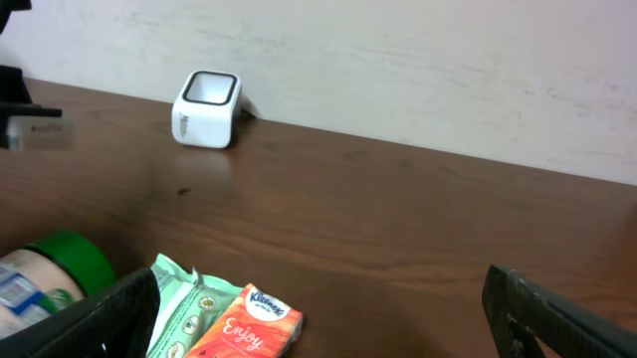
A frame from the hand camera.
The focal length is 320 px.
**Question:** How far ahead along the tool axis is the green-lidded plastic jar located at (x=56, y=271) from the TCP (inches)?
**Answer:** It's 3.5 inches.

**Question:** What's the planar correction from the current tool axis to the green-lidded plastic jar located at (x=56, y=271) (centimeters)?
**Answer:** Move the gripper 16.6 centimeters to the left and 6.9 centimeters down.

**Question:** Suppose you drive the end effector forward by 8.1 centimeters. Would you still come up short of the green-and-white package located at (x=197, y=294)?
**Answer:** Yes.

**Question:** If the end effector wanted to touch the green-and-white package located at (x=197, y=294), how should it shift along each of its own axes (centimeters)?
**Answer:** Using the gripper's own axes, the move from the fingertips to the green-and-white package located at (x=197, y=294) is 8.8 centimeters to the left, 10.8 centimeters down and 10.9 centimeters forward.

